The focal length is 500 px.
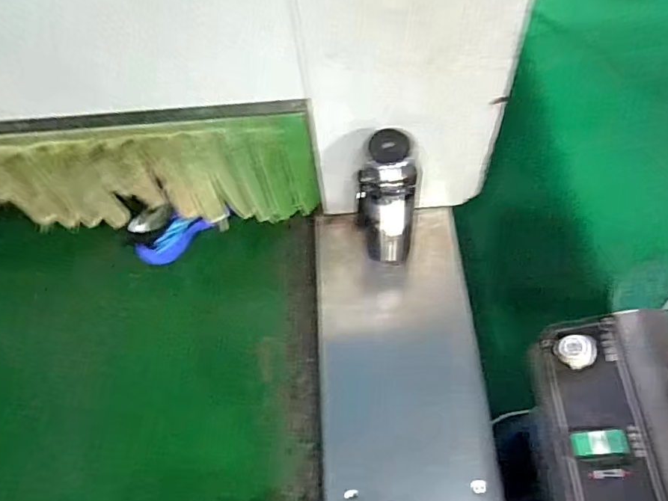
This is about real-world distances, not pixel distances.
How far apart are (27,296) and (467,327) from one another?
757 millimetres

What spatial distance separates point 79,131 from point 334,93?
371 millimetres

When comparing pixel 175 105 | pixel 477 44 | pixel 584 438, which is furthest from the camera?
pixel 175 105

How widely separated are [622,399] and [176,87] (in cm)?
66.8

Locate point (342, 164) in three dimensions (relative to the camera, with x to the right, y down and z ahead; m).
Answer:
(0.014, -0.133, 0.793)

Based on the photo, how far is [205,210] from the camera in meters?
0.871

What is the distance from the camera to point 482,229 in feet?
6.389

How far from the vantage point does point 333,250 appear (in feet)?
2.806

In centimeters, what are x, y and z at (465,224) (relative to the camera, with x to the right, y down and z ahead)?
(52.5, -9.9, 197.3)

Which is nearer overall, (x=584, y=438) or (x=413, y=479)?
(x=584, y=438)

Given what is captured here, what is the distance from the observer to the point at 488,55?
642 mm

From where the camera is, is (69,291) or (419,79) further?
(69,291)

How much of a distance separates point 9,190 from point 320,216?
19.65 inches

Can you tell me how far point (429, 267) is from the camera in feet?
2.890

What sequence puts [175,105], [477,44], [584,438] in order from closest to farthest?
[584,438]
[477,44]
[175,105]

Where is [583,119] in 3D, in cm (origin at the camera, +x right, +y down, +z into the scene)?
(101.3, -52.9, 202.4)

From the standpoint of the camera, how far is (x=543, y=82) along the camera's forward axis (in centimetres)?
225.3

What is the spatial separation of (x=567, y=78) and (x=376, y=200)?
1819 millimetres

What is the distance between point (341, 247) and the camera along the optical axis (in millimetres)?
856

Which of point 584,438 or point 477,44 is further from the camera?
point 477,44

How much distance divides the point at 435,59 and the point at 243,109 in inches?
10.53

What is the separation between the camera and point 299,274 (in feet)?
2.808

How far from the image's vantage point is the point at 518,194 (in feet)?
6.191
